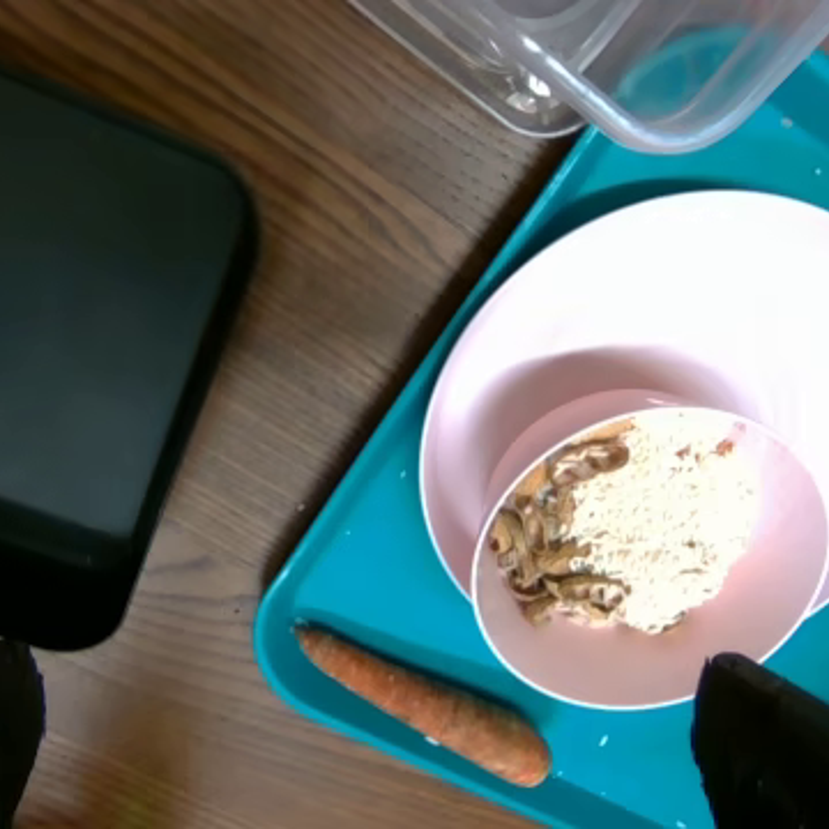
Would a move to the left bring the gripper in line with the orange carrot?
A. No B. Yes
A.
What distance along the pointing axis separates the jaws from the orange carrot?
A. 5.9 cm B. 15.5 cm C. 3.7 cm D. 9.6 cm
B.
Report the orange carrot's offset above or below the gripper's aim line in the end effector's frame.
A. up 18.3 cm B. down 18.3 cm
B.
